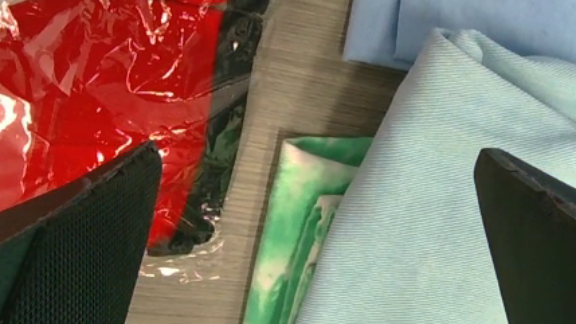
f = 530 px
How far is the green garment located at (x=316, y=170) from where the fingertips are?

My estimate: 117 mm.

